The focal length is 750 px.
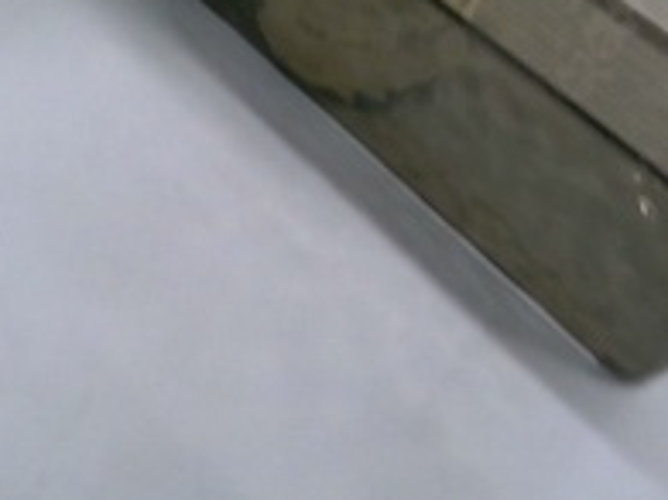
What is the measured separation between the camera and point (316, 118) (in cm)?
27.4

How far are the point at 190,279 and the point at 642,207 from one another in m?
0.13

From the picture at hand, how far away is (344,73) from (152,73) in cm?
7.5

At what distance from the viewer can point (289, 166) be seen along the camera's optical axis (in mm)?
261

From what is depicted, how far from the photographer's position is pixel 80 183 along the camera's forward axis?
24.3cm

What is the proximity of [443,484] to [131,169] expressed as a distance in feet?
0.46

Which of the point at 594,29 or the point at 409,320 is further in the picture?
the point at 594,29

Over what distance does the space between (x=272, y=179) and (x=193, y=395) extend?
80 mm

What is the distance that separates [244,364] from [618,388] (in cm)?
11.5

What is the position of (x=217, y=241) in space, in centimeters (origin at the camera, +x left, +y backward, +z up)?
(3.9, -24.2, 0.3)

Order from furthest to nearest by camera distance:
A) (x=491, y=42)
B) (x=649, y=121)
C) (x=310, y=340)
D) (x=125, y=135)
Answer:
(x=649, y=121)
(x=125, y=135)
(x=310, y=340)
(x=491, y=42)

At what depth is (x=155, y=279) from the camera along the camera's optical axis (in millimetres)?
232

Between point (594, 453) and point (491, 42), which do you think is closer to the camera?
point (491, 42)

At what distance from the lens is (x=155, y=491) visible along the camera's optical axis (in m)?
0.20

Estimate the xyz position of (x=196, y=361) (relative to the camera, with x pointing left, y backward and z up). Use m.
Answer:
(0.041, -0.222, -0.033)

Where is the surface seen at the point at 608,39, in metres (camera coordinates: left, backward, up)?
(-0.113, -0.319, 0.088)

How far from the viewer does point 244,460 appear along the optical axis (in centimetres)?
21.2

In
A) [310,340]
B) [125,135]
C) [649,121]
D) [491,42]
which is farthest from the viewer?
[649,121]

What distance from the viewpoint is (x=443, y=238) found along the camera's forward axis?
0.26 meters

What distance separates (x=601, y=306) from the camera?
22.7cm

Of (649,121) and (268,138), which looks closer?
(268,138)

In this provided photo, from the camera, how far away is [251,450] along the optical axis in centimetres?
21.4

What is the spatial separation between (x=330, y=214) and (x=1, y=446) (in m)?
0.12
